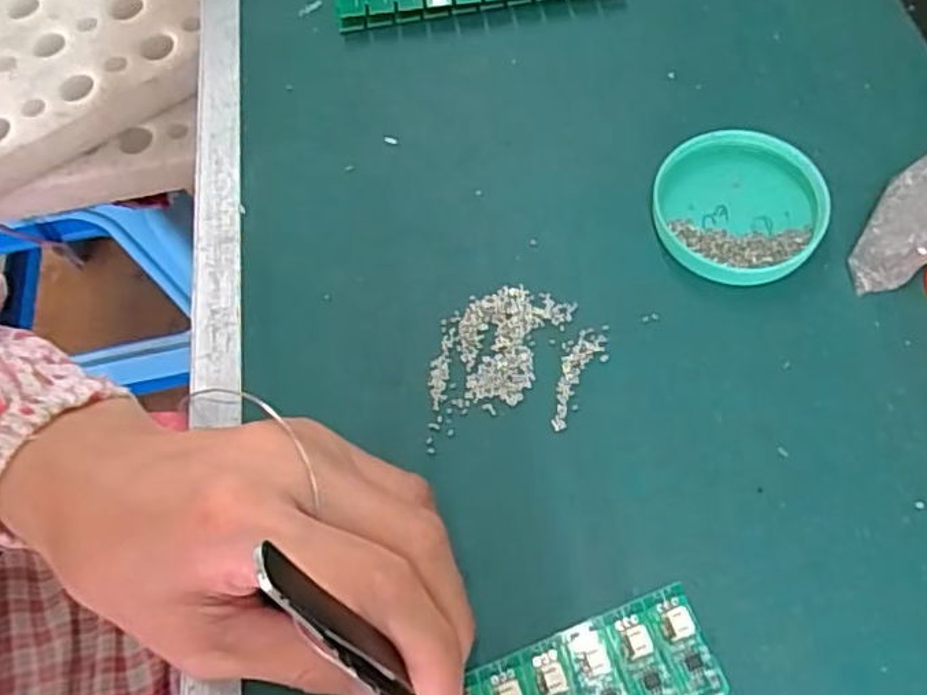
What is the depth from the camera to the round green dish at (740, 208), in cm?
31.0
